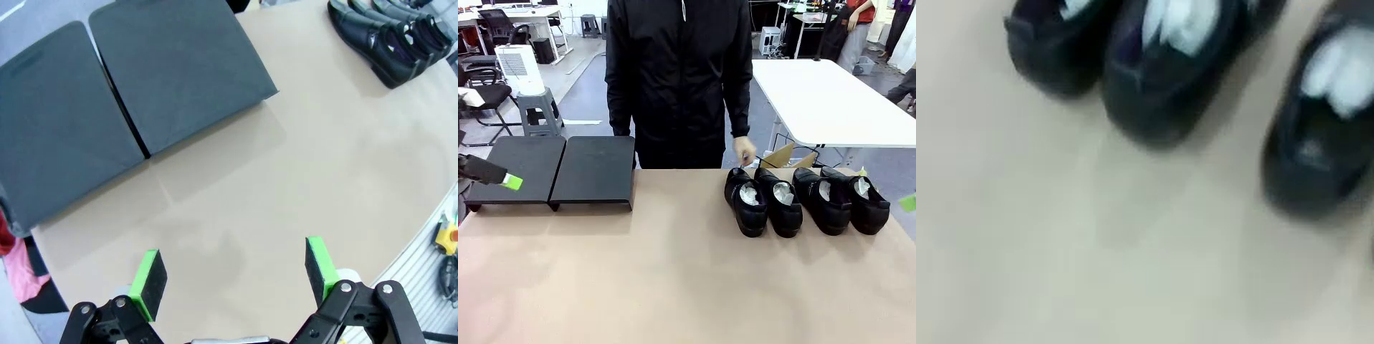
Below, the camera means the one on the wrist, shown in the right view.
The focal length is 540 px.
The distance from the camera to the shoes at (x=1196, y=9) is 14 in.
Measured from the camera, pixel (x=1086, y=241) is 16 in away.
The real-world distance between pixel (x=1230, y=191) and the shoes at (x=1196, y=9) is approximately 5 in.
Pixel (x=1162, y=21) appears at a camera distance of 14 in.
